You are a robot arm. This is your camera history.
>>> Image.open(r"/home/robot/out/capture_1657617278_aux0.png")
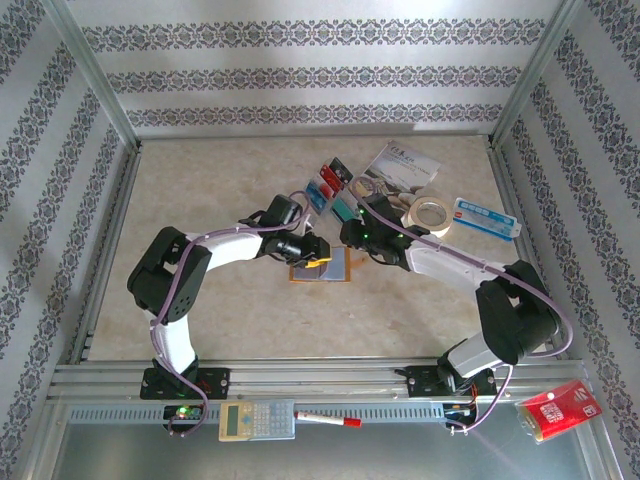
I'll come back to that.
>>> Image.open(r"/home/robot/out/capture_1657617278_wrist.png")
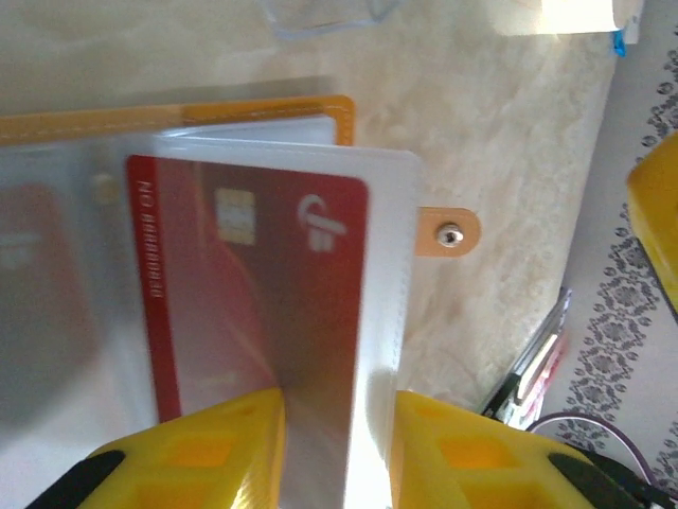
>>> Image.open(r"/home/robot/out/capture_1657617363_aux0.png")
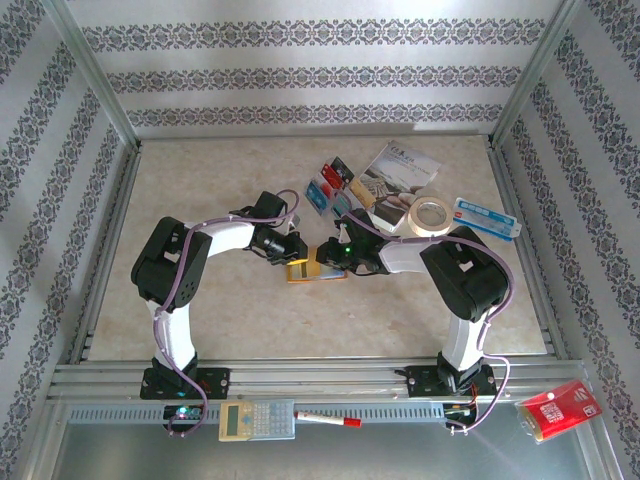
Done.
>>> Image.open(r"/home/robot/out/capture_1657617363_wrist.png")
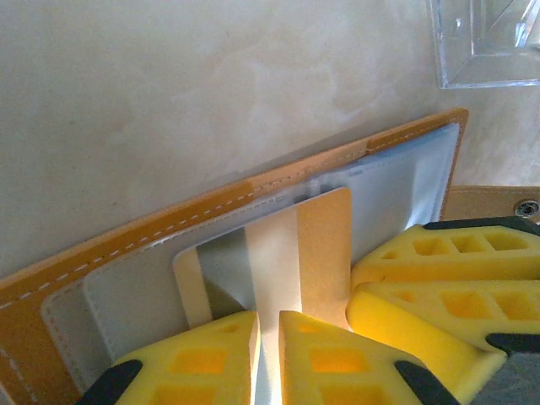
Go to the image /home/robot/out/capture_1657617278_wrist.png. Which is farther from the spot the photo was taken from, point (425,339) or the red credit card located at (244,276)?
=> Point (425,339)
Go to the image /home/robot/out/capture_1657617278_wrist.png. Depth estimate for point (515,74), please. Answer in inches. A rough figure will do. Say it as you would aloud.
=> Ten inches
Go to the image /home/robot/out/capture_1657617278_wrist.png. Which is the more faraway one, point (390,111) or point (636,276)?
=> Point (636,276)
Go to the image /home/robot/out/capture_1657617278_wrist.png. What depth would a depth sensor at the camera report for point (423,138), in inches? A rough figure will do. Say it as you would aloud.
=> Seven inches
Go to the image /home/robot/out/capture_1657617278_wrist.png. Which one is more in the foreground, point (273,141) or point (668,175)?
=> Point (668,175)
